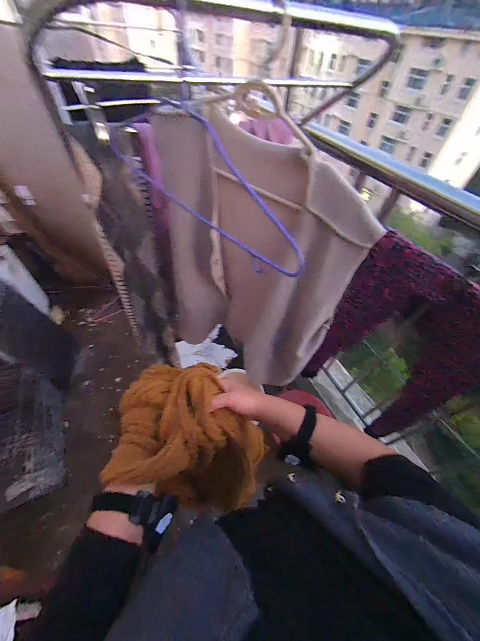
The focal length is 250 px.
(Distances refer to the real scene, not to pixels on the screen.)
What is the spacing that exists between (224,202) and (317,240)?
224 mm

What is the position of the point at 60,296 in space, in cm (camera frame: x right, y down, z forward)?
(-147.0, -19.2, 200.6)

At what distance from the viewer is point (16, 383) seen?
1.20 metres

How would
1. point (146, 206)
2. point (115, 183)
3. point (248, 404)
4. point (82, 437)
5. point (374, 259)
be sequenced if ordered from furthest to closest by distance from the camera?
point (82, 437), point (374, 259), point (146, 206), point (115, 183), point (248, 404)

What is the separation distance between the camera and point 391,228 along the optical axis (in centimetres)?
76.0

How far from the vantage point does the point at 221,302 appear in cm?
75.1

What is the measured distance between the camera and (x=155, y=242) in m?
0.67

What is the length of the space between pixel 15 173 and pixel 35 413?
4.732 feet

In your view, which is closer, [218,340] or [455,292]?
[455,292]

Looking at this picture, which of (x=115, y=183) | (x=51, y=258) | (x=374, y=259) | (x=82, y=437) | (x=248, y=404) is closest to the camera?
(x=248, y=404)

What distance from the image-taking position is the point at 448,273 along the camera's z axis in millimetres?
641

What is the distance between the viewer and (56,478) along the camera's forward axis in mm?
1170

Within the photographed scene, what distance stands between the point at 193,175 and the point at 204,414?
16.46 inches

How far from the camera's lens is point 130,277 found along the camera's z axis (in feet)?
2.21

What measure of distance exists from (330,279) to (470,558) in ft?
1.21

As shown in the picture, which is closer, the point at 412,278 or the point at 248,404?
the point at 248,404

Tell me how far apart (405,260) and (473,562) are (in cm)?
72.9

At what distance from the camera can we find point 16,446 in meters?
1.13

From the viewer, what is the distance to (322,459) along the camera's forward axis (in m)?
0.39

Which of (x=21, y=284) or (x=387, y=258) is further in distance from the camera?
(x=21, y=284)

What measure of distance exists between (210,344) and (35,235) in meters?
1.47

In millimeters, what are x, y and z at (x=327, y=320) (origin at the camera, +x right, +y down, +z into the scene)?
(194, 0, 545)

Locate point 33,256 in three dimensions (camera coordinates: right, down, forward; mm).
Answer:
(-1489, -460, 1768)
